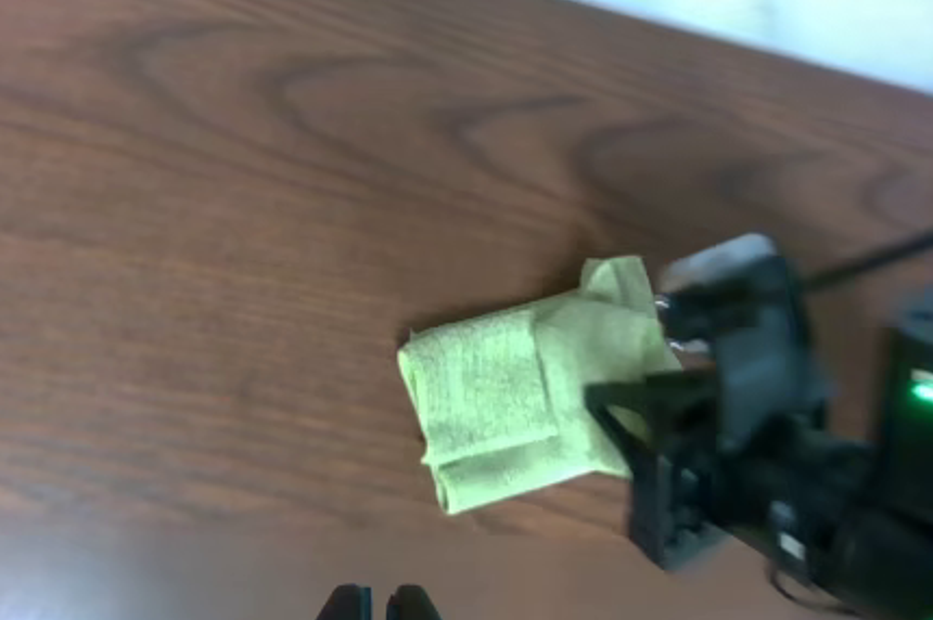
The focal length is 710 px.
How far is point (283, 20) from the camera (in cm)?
42.1
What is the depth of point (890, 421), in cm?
20.6
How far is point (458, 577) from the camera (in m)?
0.425
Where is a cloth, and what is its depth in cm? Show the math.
Pixel: (502, 369)
Endpoints: (514, 308), (573, 476)
Size in the image = √((573 − 514)² + (476 − 308)²) = 178 px
Real size ≈ 10.9 cm
Depth = focal length × real size ÷ size in the image = 710 × 10.9 ÷ 178 = 43.5 cm
